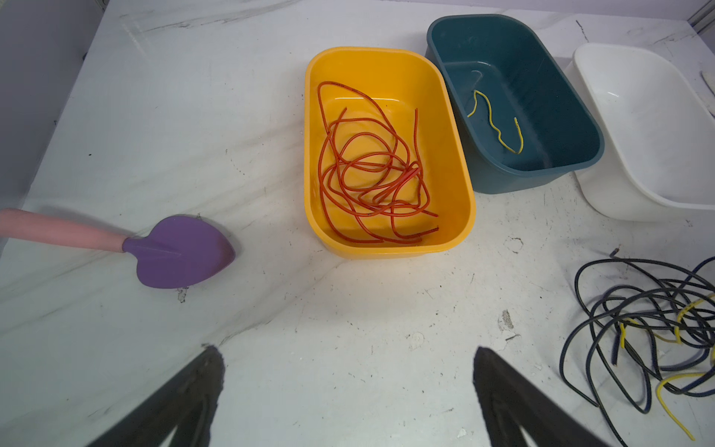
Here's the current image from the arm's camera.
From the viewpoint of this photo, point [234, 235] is 0.28 m away.
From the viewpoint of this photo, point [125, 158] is 0.30 m away.
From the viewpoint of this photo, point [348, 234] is 0.28 m away.
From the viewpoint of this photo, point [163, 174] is 0.30 m away.
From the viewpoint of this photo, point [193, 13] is 0.40 m away.
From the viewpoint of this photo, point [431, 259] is 0.29 m away.
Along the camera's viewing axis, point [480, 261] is 0.29 m out.
